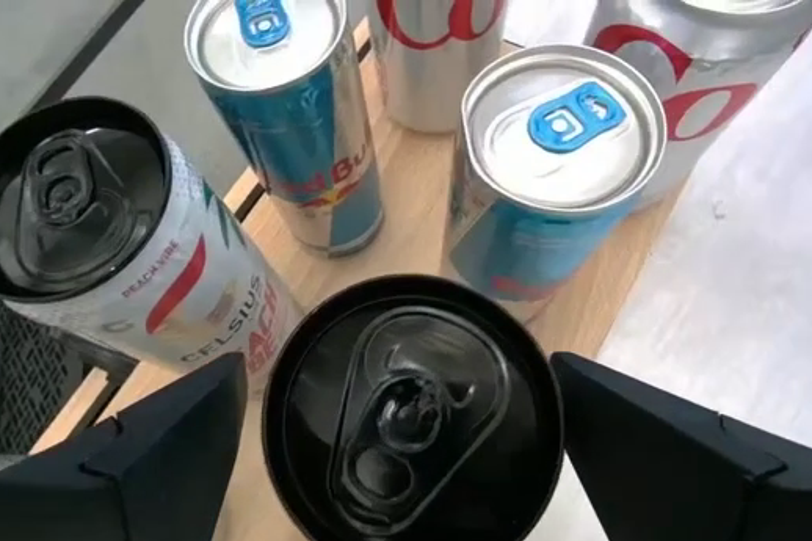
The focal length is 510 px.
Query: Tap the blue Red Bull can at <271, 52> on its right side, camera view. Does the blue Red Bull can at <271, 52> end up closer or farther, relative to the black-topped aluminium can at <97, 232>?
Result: Closer
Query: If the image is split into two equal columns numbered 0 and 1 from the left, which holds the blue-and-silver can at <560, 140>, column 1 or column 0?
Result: Column 1
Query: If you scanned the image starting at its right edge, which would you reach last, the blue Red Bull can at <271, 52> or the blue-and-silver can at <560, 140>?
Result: The blue Red Bull can
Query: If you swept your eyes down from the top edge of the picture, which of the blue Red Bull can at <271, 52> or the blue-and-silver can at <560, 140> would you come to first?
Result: The blue Red Bull can
